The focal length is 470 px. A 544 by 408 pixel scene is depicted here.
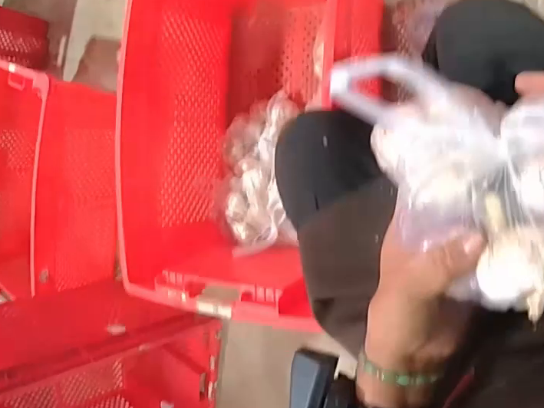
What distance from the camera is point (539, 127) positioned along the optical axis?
237mm

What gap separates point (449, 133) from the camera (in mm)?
251

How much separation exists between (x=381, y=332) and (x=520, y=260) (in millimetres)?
106

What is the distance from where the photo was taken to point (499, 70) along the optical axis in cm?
33.3

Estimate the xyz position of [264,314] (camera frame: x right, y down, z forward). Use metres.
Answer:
(-0.017, 0.157, 0.670)

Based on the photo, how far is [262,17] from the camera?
3.230ft

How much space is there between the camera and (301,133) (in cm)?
46.0

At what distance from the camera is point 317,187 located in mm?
441

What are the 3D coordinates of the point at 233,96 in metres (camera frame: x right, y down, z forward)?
(-0.092, -0.233, 1.036)

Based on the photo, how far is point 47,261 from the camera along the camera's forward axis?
1.040 meters

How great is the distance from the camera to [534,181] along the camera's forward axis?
0.719 feet

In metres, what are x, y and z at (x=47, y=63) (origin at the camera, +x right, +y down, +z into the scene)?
(-0.763, -0.405, 1.353)

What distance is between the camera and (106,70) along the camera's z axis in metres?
1.325
